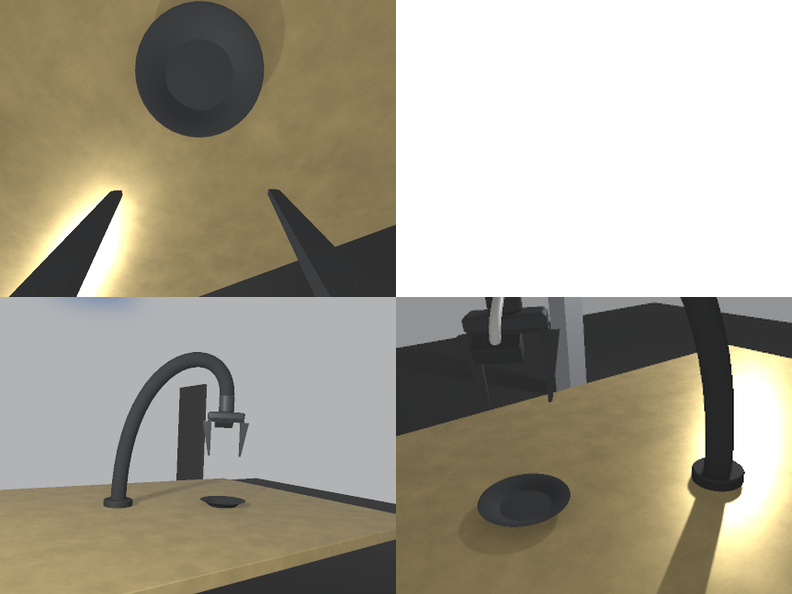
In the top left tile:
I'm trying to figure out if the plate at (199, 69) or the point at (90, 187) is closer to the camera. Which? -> The plate at (199, 69)
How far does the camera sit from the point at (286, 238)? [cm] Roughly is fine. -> 40cm
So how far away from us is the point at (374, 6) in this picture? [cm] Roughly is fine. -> 22cm
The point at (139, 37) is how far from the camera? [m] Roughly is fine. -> 0.23m
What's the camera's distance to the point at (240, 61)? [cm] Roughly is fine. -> 23cm
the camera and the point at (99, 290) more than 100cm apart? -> No
